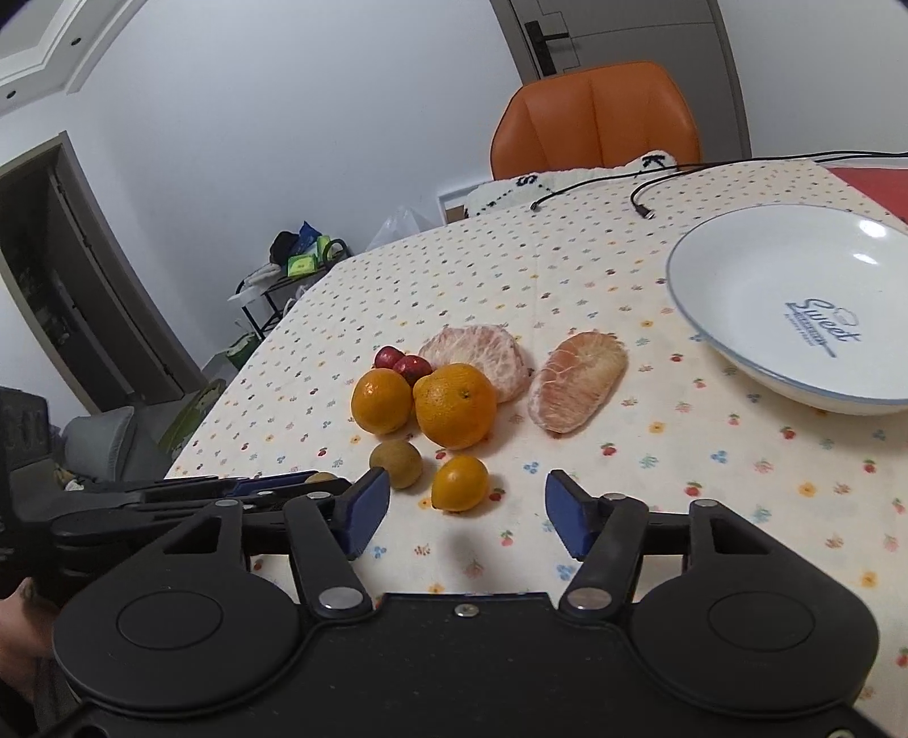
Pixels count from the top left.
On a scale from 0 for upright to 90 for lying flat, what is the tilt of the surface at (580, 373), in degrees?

60°

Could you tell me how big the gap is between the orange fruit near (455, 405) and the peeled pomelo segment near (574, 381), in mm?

17 mm

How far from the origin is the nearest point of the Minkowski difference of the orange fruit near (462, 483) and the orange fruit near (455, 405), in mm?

18 mm

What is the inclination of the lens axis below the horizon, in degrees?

34°

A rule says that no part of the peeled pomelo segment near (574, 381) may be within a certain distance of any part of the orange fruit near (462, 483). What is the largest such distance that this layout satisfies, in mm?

34 mm

